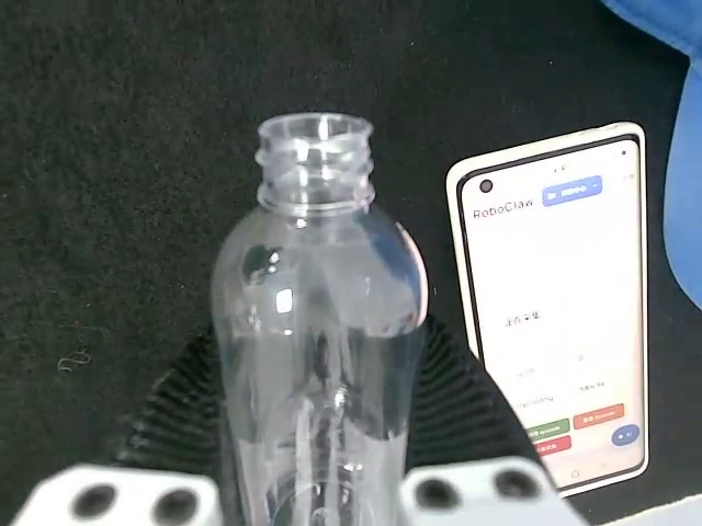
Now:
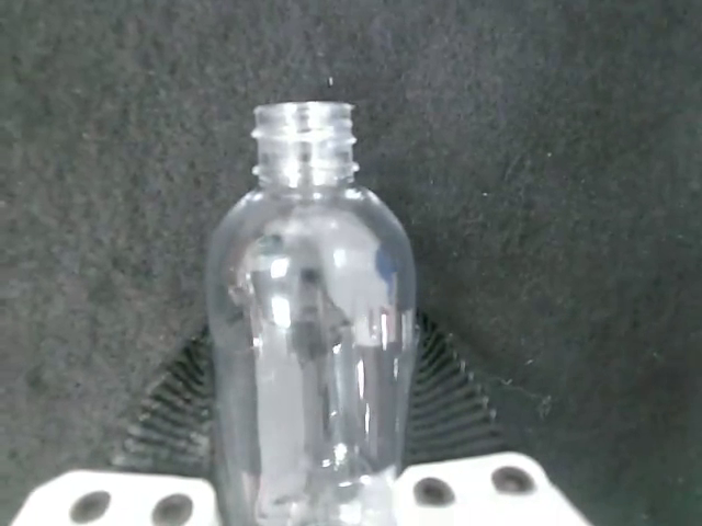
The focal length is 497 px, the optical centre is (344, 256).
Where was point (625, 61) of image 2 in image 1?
[73, 86]
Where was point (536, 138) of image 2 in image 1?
[27, 149]
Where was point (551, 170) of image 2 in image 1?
[47, 169]
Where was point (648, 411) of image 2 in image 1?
[190, 322]
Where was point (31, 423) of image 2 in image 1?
out of view
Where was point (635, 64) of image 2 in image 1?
[81, 86]
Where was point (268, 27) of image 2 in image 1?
out of view
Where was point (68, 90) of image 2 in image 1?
out of view
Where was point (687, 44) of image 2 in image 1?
[116, 66]
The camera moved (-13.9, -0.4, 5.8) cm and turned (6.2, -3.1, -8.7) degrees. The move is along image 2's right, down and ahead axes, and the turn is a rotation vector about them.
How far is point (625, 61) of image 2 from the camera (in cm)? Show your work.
Same point in image 1: (73, 86)
Lens distortion: small
With the camera's turn undone = (73, 86) rotated by (-6.2, 3.1, 8.7) degrees = (138, 113)
Parallax in x = 138 - 625 = -487 px
Pixels from centre = 138 - 344 = -206 px
Depth = (focal length · move right - pixels from centre · move ahead) / parallax = (497 · (-13.9) - (-206) · 5.8) / (-487) = (-6908.3 - (-1194.8)) / (-487) = -5713.5 / (-487) = 11.7 cm
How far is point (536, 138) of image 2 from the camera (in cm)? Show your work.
Same point in image 1: (27, 149)
Lens distortion: small
With the camera's turn undone = (27, 149) rotated by (-6.2, 3.1, 8.7) degrees = (84, 164)
Parallax in x = 84 - 536 = -452 px
Pixels from centre = 84 - 344 = -260 px
Depth = (focal length · move right - pixels from centre · move ahead) / parallax = (497 · (-13.9) - (-260) · 5.8) / (-452) = (-6908.3 - (-1508)) / (-452) = -5400.3 / (-452) = 11.9 cm
